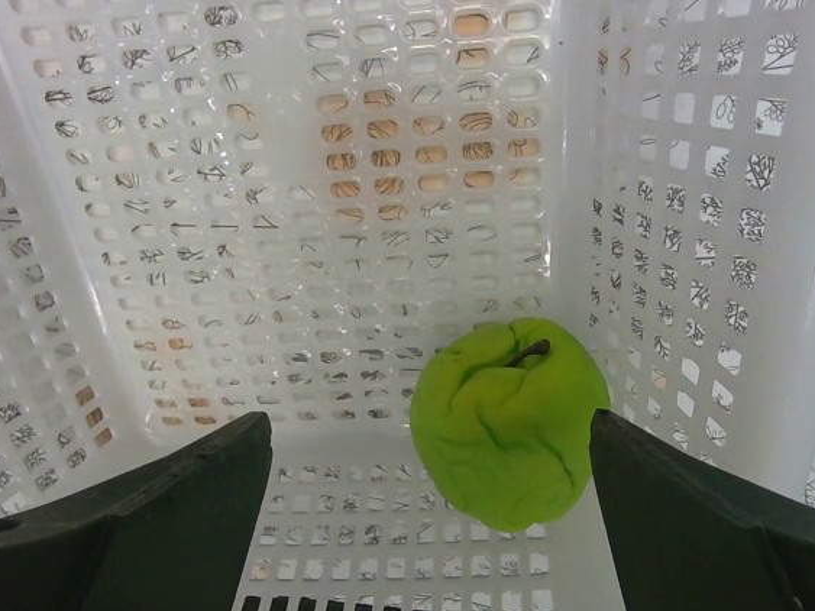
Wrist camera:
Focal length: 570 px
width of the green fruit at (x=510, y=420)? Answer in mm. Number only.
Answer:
63
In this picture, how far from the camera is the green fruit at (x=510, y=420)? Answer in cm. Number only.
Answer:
16.7
